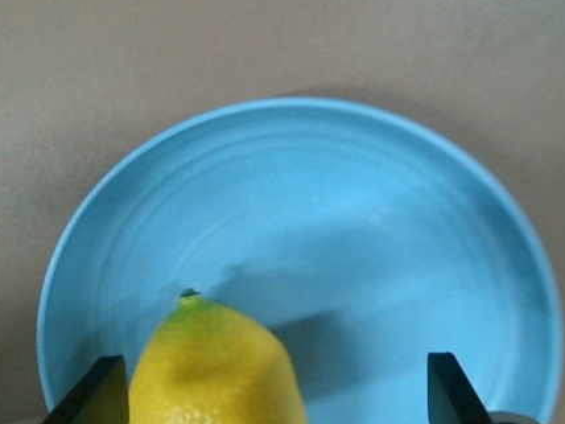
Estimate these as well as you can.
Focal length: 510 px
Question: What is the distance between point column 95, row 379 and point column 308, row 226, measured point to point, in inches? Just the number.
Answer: 3.6

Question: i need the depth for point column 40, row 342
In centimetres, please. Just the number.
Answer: 19.2

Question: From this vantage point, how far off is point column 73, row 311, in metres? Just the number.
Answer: 0.196

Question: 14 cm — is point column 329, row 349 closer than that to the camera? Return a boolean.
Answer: False

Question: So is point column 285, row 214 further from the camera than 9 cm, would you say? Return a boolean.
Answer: True

